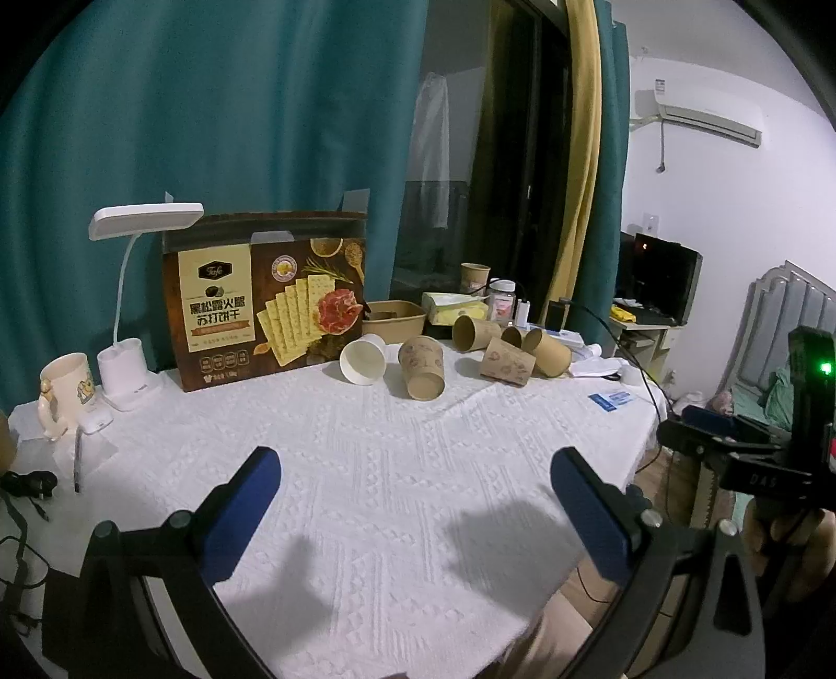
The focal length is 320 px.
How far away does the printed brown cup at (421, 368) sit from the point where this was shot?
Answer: Roughly 45.4 centimetres from the viewpoint.
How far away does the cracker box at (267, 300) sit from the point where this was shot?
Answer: Roughly 44.5 centimetres from the viewpoint.
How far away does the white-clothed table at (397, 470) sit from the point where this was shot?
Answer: Roughly 33.8 centimetres from the viewpoint.
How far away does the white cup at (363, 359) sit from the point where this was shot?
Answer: Roughly 49.5 centimetres from the viewpoint.
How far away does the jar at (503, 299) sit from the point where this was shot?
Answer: Roughly 77.1 centimetres from the viewpoint.
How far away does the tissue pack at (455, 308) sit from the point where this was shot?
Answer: Roughly 65.6 centimetres from the viewpoint.
